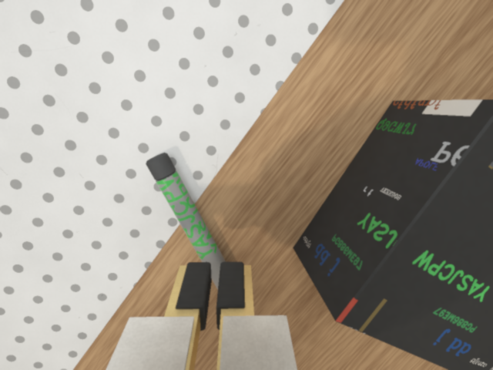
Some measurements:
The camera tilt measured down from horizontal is 71 deg.
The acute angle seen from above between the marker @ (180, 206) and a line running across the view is 67 deg.
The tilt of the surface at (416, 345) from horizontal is 0 deg.
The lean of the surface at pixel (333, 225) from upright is 0 deg.
